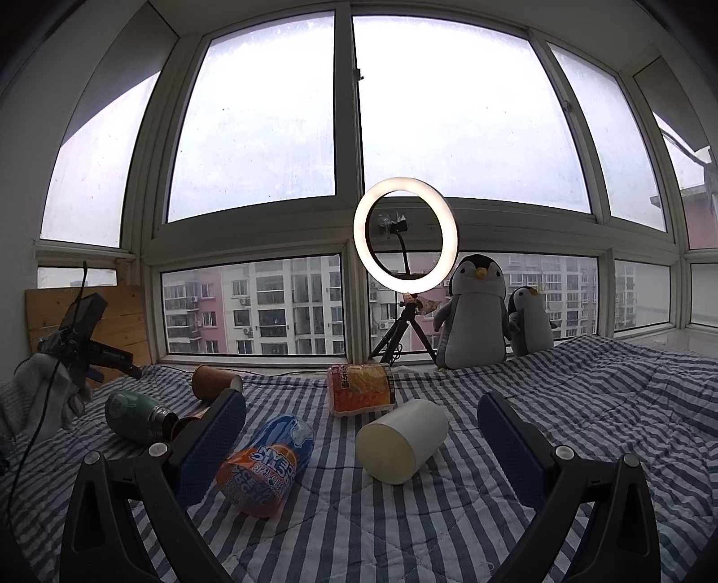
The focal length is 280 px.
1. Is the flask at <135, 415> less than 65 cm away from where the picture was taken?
yes
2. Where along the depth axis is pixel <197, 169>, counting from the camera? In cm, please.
72.6 cm
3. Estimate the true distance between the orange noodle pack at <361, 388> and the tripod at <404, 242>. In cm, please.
40.4 cm
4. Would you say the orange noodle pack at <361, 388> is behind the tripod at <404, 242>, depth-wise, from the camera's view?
no
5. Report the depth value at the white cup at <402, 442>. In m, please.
0.247 m
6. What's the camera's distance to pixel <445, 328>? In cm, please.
69.4 cm
